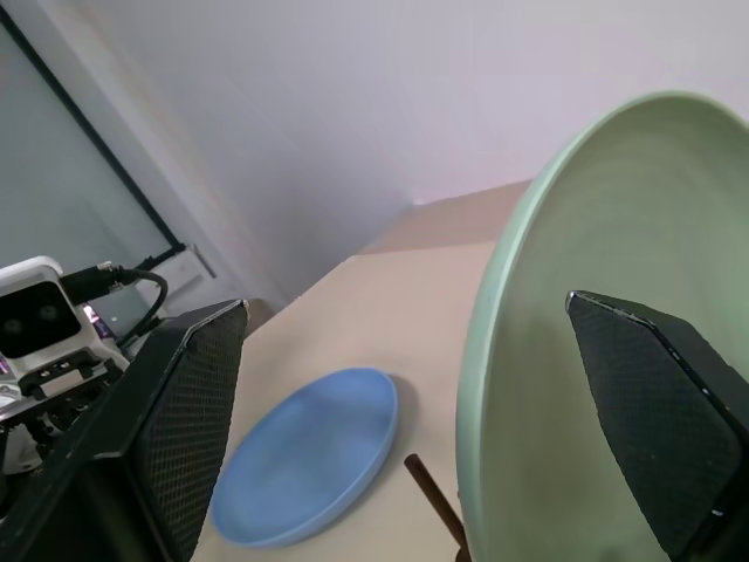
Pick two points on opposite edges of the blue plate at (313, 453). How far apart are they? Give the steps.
Physical size ≈ 18.4 cm
Edges: (228, 539), (389, 379)
Size in the image = √((389 - 228)² + (539 - 379)²) = 227 px
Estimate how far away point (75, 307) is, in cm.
26.3
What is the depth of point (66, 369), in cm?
26.0
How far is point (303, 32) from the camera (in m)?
0.86
